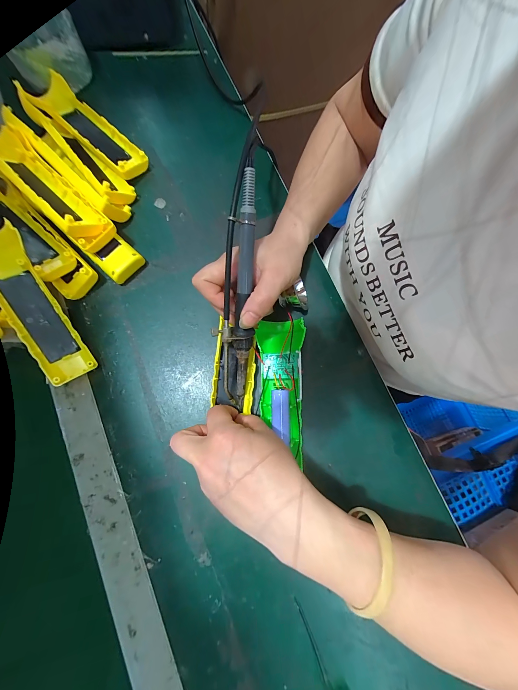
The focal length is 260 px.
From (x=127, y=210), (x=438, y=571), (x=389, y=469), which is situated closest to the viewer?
(x=438, y=571)

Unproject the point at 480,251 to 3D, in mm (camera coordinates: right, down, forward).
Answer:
(142, -60, 165)

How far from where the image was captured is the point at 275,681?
23.7cm

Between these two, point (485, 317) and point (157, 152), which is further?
point (157, 152)

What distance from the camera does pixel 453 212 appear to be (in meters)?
0.17

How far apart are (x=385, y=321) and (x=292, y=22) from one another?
73.9 cm

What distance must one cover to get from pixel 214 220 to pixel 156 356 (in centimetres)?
18.5

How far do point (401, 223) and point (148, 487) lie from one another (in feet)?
1.09

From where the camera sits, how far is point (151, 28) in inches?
14.66

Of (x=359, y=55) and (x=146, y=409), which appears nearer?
(x=146, y=409)

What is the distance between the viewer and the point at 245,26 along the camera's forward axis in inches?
17.40

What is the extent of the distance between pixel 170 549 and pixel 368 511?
0.645ft

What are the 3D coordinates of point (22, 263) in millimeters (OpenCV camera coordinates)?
(-234, -80, 255)

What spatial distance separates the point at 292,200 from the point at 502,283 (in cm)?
21.3

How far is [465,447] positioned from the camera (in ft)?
1.54

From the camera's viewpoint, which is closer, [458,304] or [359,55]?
[458,304]

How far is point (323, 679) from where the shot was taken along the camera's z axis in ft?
0.78

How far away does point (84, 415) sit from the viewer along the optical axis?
27.5cm

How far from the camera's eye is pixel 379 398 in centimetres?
28.5

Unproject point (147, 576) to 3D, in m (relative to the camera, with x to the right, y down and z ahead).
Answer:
(-0.108, 0.224, 0.249)

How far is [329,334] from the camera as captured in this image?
0.30 m

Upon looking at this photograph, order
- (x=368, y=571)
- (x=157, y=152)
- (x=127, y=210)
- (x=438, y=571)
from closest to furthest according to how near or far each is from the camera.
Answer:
1. (x=368, y=571)
2. (x=438, y=571)
3. (x=127, y=210)
4. (x=157, y=152)

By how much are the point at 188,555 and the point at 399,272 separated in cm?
32.5
